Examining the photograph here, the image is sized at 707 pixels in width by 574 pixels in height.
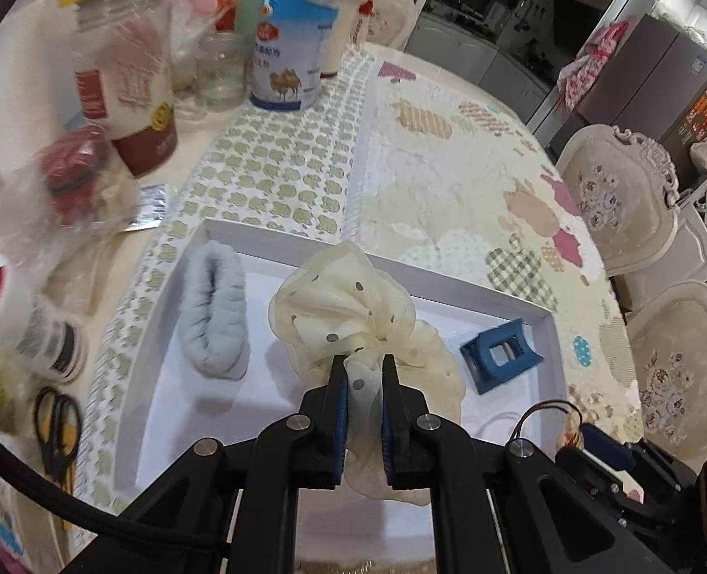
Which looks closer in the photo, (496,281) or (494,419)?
(494,419)

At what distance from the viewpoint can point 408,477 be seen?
6.4 centimetres

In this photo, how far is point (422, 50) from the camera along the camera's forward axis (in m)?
2.257

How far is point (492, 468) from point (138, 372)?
19.1cm

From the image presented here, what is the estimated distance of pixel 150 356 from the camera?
16.2 centimetres

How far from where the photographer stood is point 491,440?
0.210 meters

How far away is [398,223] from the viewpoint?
301mm

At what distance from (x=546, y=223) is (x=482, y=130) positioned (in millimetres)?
235

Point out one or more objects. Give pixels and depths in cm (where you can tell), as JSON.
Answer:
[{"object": "cream dotted scrunchie", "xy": [345, 310], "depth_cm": 11.7}, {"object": "pale blue fuzzy scrunchie", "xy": [218, 320], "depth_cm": 16.6}, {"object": "blue can", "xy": [288, 50], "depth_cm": 27.6}, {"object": "yellow-lidded jar", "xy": [124, 80]}, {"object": "white tray", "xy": [492, 297], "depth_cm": 25.4}]

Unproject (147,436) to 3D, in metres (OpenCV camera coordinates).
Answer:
(-0.141, 0.100, 0.150)

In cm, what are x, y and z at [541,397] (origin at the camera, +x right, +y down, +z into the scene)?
(18.3, 11.0, 24.0)

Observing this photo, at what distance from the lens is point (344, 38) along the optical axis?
0.369 meters

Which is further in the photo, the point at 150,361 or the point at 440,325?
the point at 440,325

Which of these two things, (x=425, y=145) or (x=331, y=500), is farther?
(x=425, y=145)

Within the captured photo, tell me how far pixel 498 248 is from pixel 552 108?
199.2cm

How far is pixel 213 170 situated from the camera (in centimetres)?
27.6

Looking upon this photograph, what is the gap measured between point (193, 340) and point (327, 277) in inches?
3.79

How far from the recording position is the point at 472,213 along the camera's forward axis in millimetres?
345
